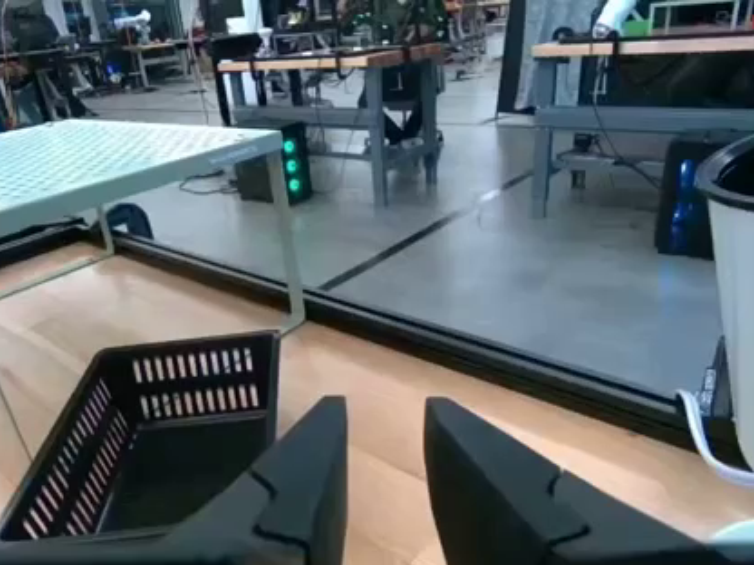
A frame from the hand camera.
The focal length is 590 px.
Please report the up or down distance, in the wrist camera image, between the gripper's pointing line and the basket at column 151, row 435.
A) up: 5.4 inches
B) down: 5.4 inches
B
